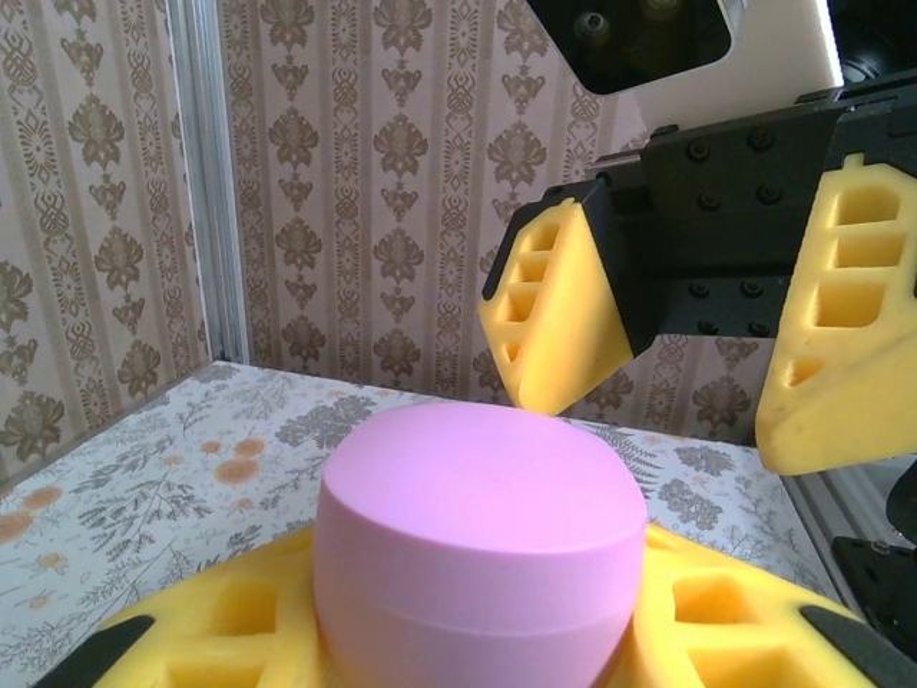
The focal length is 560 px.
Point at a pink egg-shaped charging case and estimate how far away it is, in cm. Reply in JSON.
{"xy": [482, 529], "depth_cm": 5.3}
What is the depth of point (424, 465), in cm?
6.4
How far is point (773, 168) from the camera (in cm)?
14.2
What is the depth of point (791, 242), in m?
0.153
